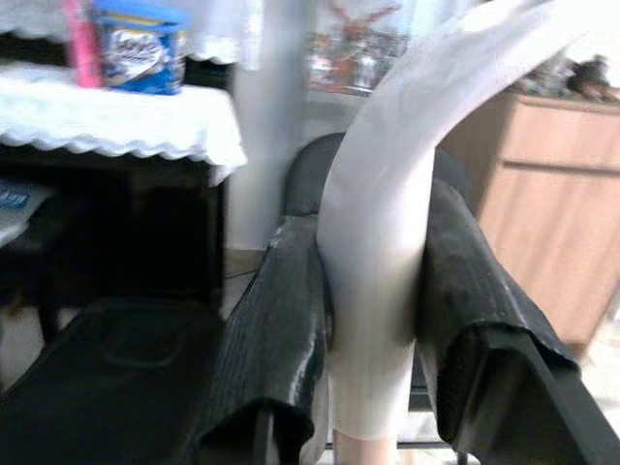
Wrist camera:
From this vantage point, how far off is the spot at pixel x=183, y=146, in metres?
0.782 metres
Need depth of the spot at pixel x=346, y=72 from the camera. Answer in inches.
44.6 inches
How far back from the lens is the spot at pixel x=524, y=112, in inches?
37.1 inches
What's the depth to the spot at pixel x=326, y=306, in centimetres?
7.8 centimetres
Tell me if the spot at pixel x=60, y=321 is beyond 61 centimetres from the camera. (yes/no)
yes
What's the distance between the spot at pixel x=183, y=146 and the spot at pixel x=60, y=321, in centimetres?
51.4 centimetres
